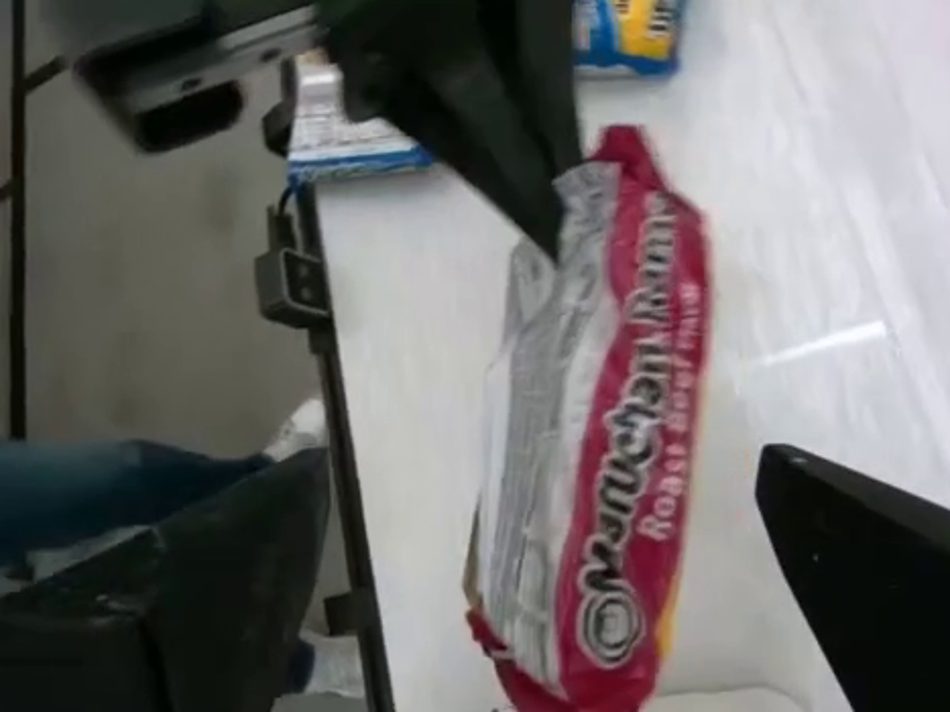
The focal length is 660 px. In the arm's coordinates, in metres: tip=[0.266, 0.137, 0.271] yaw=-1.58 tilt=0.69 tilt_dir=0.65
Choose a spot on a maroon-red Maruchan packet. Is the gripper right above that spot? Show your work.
Maroon-red Maruchan packet: pixel (595, 373)
Going straight down, the gripper lands at: (588, 471)
Offset right in the image: about 0.001 m
Offset up in the image: about 0.020 m
Image right, in the arm's axes = (cos(yaw), sin(yaw)) = (cos(-1.58), sin(-1.58)) = (-0.009, -1.000)
Image up, in the arm's axes = (-sin(yaw), cos(yaw)) = (1.000, -0.009)
Move = offset right * image right + offset up * image up = 0.001 * (-0.009, -1.000) + 0.020 * (1.000, -0.009) = (0.020, -0.001) m
Goal = tip + move = (0.266, 0.137) + (0.020, -0.001) = (0.286, 0.136) m
Length of the move = sqrt(0.020^2 + (-0.001)^2) = 0.02002 m
Lined up (within 0.02 m)? 0.02002 >= 0.02, so no
